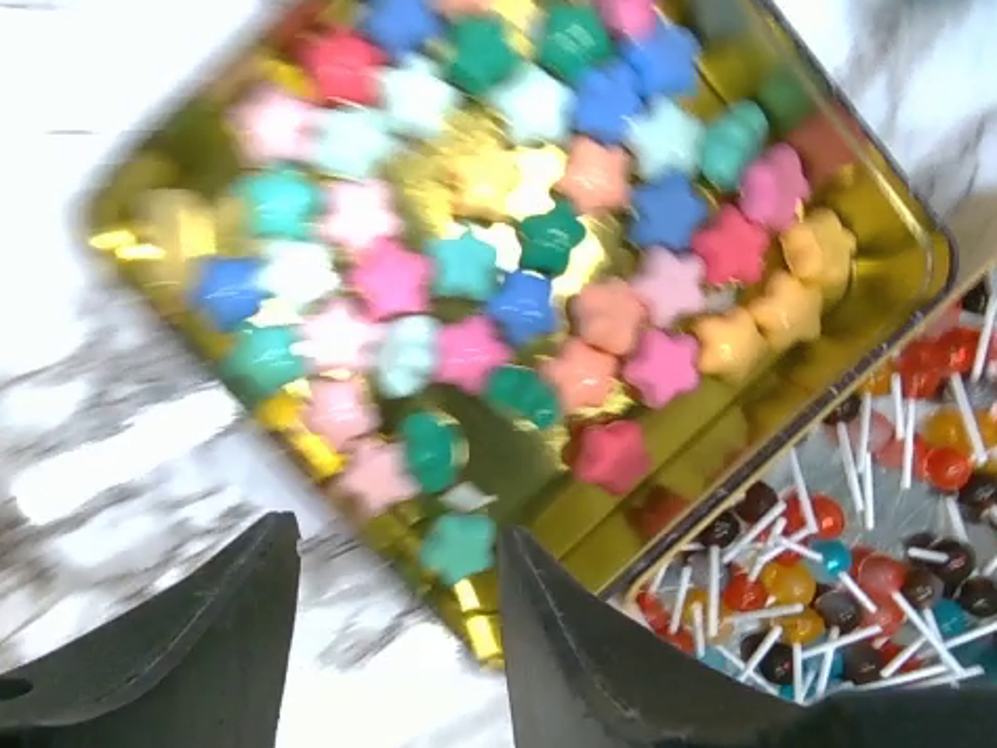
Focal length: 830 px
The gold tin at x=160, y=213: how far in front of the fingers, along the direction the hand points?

12.5cm

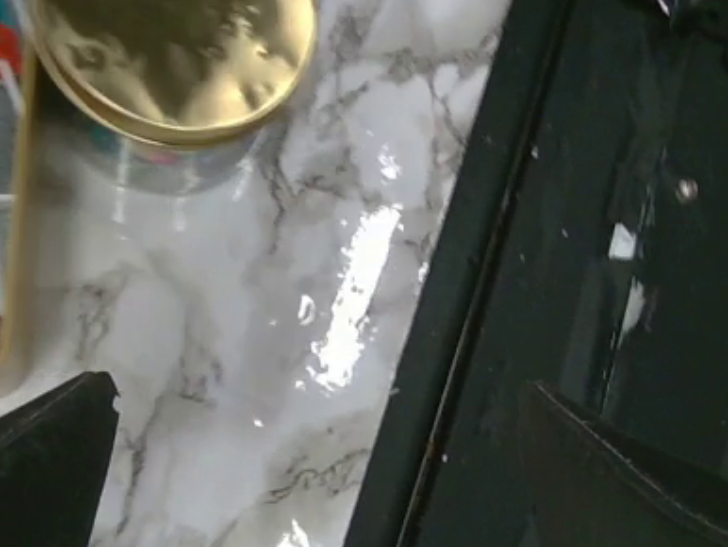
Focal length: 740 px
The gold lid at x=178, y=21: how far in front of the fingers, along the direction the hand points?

12.1cm

